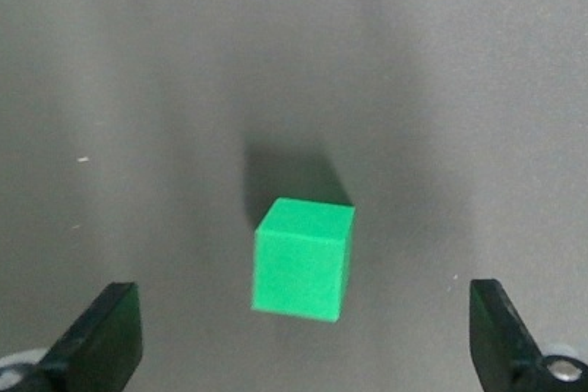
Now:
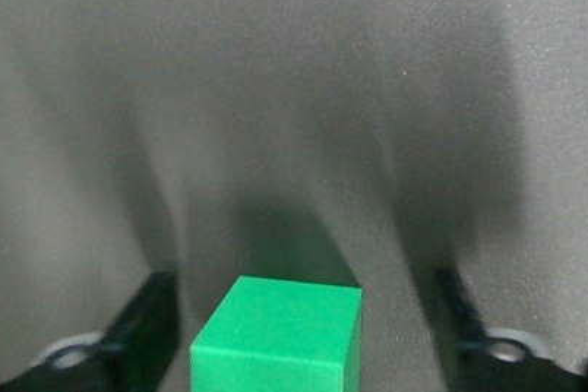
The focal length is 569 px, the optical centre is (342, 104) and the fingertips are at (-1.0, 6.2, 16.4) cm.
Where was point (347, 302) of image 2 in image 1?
[345, 213]
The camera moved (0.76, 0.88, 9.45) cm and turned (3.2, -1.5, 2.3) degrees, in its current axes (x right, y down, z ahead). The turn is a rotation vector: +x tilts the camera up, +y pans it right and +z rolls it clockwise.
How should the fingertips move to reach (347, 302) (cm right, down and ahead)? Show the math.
In image 1: (345, 213)
Lens distortion: small
Without the rotation = (345, 213) rotated by (-3.2, 1.5, -2.3) degrees = (365, 246)
Parallax in y = 246 - 302 = -56 px
Pixels from centre = 246 - 104 = 142 px
Depth = (focal length * move down - pixels from centre * move ahead) / parallax = (569 * 0.88 - 142 * 9.45) / (-56) = (500.72 - 1341.9) / (-56) = -841.18 / (-56) = 15.0 cm
Right of the camera = (x - centre x) * depth / focal length = (347 - 342) * 15.0 / 569 = 0.1 cm
Down from the camera = (y - centre y) * depth / focal length = (302 - 104) * 15.0 / 569 = 5.2 cm
Offset = (right, down, depth) - fingertips = (0.1, 5.2, 15.0) - (-1.0, 6.2, 16.4) = (1.1, -1.0, -1.4) cm
Would closing now pinch that exact spot? maybe
